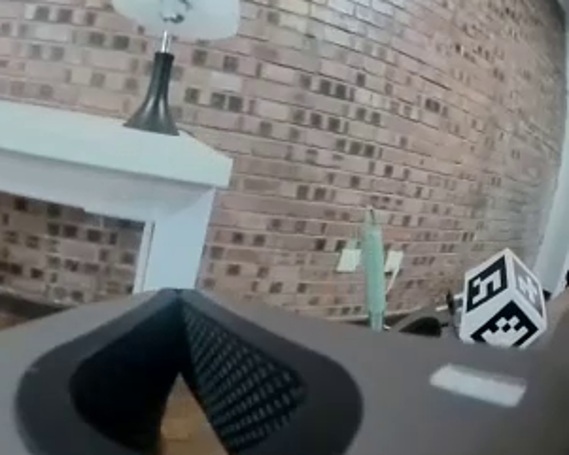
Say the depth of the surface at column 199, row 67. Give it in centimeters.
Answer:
71.7 cm
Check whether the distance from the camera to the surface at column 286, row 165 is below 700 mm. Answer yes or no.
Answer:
no
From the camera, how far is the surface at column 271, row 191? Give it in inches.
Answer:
37.9 in
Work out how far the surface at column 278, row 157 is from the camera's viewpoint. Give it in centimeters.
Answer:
93.2 cm
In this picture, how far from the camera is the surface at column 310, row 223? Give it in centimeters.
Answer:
107.9 cm
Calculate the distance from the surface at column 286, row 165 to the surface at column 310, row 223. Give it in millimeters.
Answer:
242 mm
